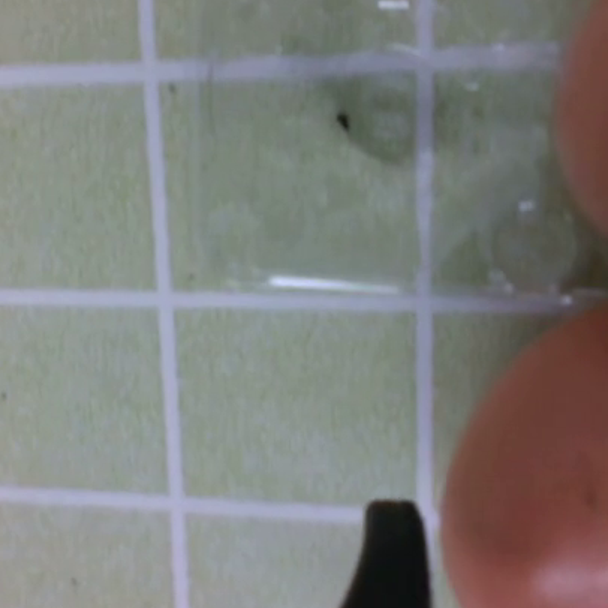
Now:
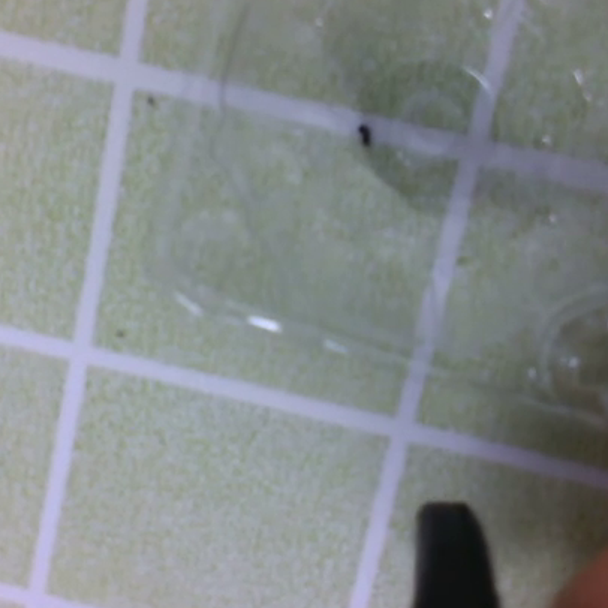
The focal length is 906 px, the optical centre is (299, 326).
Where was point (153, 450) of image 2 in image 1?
[236, 364]
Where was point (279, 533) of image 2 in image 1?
[349, 411]
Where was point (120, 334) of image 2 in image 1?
[191, 277]
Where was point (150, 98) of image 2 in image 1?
[171, 86]
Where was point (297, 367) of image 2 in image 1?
[331, 272]
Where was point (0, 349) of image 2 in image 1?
[107, 310]
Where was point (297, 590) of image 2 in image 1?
[375, 455]
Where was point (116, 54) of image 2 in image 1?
[139, 60]
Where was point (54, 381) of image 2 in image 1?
[151, 325]
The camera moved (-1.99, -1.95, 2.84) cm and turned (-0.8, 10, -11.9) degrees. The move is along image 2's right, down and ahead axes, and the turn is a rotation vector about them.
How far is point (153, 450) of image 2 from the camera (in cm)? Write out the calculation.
In image 1: (236, 364)
Lens distortion: small
With the camera's turn undone = (236, 364) rotated by (0.8, -10, 11.9) degrees = (69, 321)
Disparity in y = 321 - 450 = -129 px
Pixels from centre = 321 - 326 = -5 px
Depth = (focal length * move down - pixels from centre * move ahead) / disparity = (906 * (-1.95) - (-5) * 2.84) / (-129) = (-1766.7 - (-14.2)) / (-129) = -1752.5 / (-129) = 13.6 cm
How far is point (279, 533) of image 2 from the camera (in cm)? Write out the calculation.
In image 1: (349, 411)
Lens distortion: small
With the camera's turn undone = (349, 411) rotated by (0.8, -10, 11.9) degrees = (174, 391)
Disparity in y = 391 - 533 = -142 px
Pixels from centre = 391 - 326 = 65 px
Depth = (focal length * move down - pixels from centre * move ahead) / disparity = (906 * (-1.95) - 65 * 2.84) / (-142) = (-1766.7 - 184.6) / (-142) = -1951.3 / (-142) = 13.7 cm
